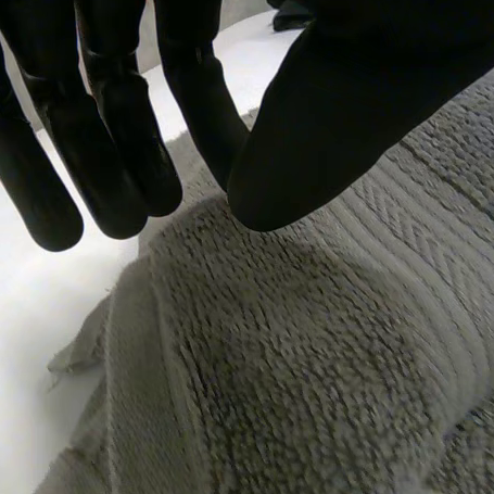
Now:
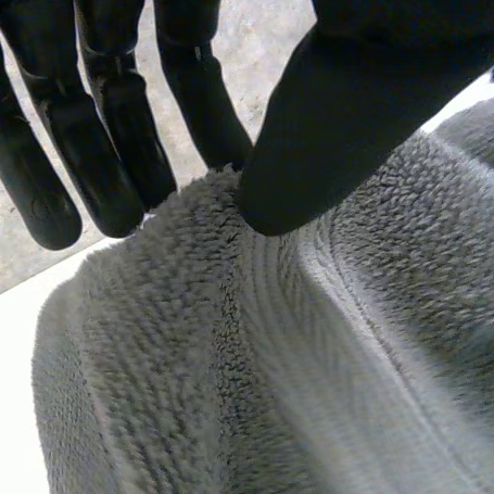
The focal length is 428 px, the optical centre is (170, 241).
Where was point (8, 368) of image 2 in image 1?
out of view
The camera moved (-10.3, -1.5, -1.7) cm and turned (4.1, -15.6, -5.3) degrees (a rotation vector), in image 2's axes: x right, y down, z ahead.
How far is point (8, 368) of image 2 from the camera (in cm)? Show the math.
In image 1: out of view, so can't triangulate
Depth by eye ≈ 39.0 cm
